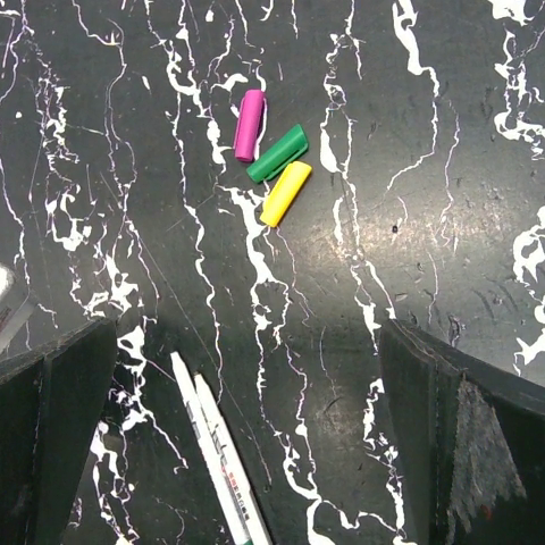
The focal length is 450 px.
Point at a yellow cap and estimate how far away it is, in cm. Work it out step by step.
Location: (296, 173)
Opposite edges: (264, 223), (302, 162)
Apparent size = √((302 − 264)² + (223 − 162)²) = 72 px
True size ≈ 4.2 cm
Depth = focal length × true size ÷ apparent size = 450 × 4.2 ÷ 72 = 26.2 cm
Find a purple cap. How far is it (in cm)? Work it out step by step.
Location: (253, 101)
Opposite edges: (241, 160), (255, 90)
Apparent size = √((255 − 241)² + (160 − 90)²) = 71 px
True size ≈ 4.3 cm
Depth = focal length × true size ÷ apparent size = 450 × 4.3 ÷ 71 = 27.3 cm
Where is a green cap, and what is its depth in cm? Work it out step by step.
Location: (291, 147)
Opposite edges: (254, 180), (304, 134)
Apparent size = √((304 − 254)² + (180 − 134)²) = 68 px
True size ≈ 4.0 cm
Depth = focal length × true size ÷ apparent size = 450 × 4.0 ÷ 68 = 26.5 cm
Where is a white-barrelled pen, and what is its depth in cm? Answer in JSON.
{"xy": [198, 420], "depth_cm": 27.3}
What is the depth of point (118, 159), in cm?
30.0
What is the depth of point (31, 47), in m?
0.32
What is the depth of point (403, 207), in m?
0.26
